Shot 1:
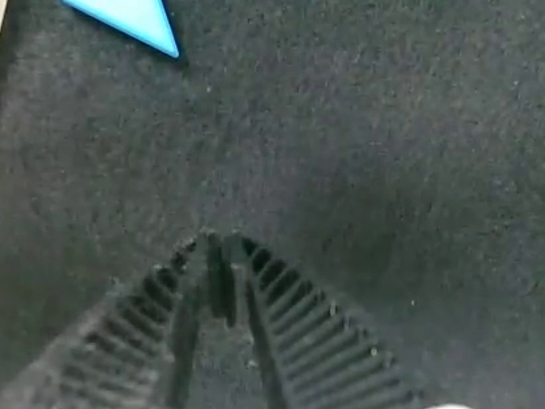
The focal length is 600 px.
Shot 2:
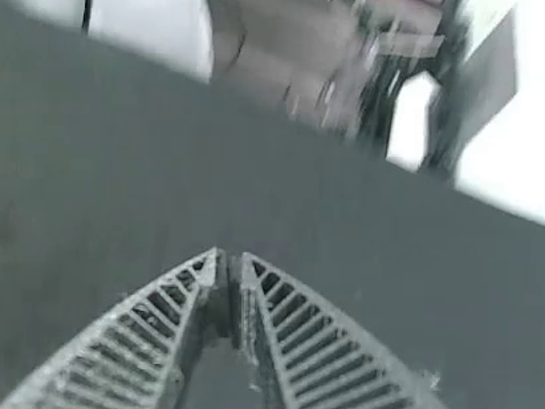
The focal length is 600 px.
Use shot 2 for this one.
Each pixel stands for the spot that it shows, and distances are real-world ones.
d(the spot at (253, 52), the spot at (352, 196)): 106.5 cm
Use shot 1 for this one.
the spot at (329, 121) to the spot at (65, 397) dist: 9.6 cm
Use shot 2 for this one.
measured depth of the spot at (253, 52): 147.3 cm
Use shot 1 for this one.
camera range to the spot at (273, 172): 15.9 cm
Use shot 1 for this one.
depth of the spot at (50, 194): 15.9 cm
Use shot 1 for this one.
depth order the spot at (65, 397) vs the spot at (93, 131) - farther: the spot at (93, 131)
